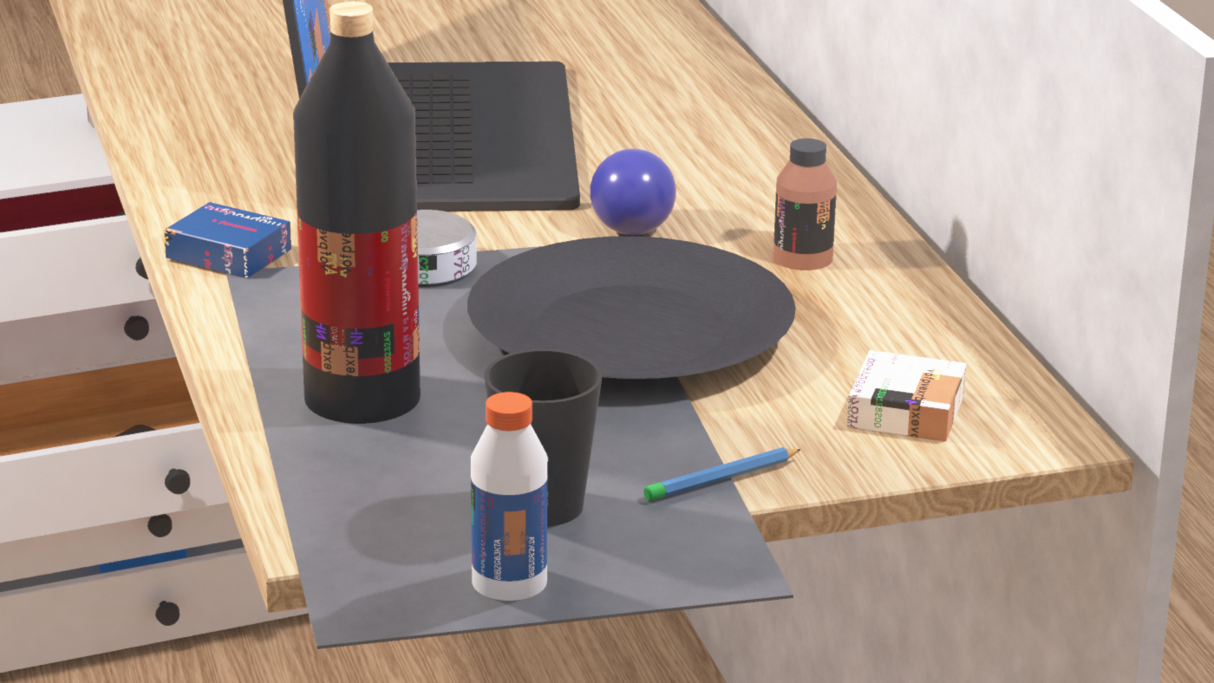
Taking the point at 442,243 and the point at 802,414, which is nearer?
the point at 802,414

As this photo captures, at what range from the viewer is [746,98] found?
9.029 ft

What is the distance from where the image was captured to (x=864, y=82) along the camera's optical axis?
2608 mm

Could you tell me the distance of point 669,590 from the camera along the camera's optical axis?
6.365 ft

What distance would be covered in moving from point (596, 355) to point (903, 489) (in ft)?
0.969

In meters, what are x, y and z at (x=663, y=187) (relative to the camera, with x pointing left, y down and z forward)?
(-0.048, -0.130, 2.429)

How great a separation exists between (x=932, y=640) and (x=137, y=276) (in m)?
0.978

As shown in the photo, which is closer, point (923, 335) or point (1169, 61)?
point (1169, 61)

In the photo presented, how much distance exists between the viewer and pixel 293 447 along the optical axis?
2113 mm

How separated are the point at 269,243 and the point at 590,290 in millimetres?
272

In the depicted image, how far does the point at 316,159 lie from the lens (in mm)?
2061

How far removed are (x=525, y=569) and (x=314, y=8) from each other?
0.851 m

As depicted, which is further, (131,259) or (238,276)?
(131,259)

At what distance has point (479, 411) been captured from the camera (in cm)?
216.8

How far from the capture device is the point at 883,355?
220.3 cm

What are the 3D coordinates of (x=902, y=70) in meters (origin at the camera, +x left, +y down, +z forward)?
(-0.258, -0.237, 2.517)

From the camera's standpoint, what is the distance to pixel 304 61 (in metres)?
2.451
